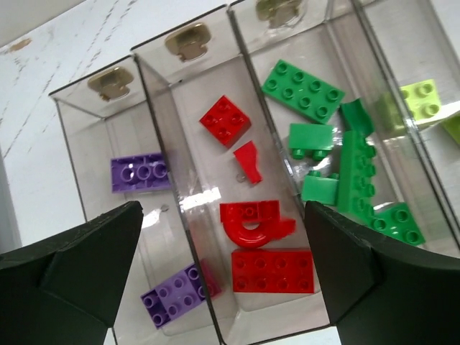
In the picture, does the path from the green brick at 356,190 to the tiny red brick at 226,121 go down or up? up
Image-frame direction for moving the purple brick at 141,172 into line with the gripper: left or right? right
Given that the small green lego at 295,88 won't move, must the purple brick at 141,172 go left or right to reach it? right
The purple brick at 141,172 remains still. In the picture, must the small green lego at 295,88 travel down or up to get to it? down
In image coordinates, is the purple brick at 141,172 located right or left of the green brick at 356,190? left
